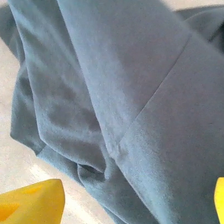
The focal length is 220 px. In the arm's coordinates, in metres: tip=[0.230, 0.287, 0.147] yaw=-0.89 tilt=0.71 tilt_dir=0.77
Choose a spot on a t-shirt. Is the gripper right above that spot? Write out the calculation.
T-shirt: at (171, 119)
Where the gripper would land: (148, 174)
Error right in the picture ~ 0.018 m
Error up in the picture ~ 0.036 m
Picture right, in the arm's axes = (cos(yaw), sin(yaw)) = (cos(-0.89), sin(-0.89)) = (0.629, -0.777)
Picture up, in the arm's axes = (-sin(yaw), cos(yaw)) = (0.777, 0.629)
Move = error right * picture right + error up * picture up = 0.018 * (0.629, -0.777) + 0.036 * (0.777, 0.629) = (0.039, 0.009) m
New position = tip + move = (0.230, 0.287) + (0.039, 0.009) = (0.269, 0.296) m
Distance to move = sqrt(0.039**2 + 0.009**2) = 0.040 m
Lined up (within 0.02 m)? 0.040 >= 0.02, so no
